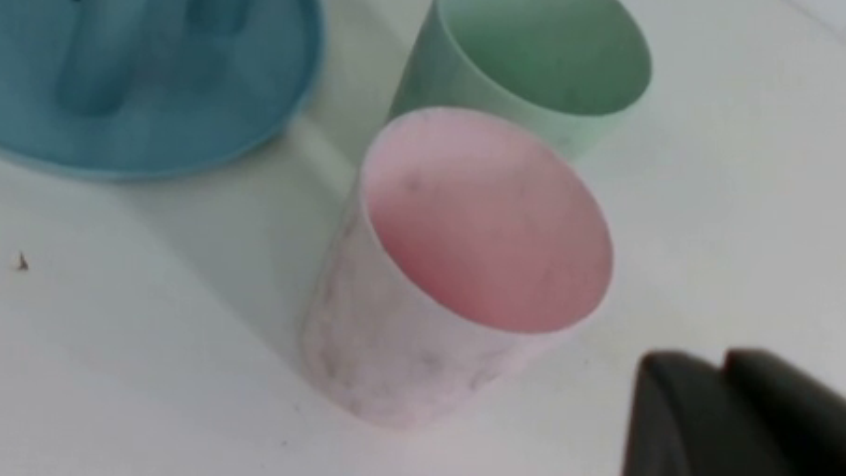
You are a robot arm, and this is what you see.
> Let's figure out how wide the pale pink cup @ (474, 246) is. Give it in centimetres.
7.0
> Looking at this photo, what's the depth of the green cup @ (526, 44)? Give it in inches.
16.7
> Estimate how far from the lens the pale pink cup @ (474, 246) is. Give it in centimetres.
37.2
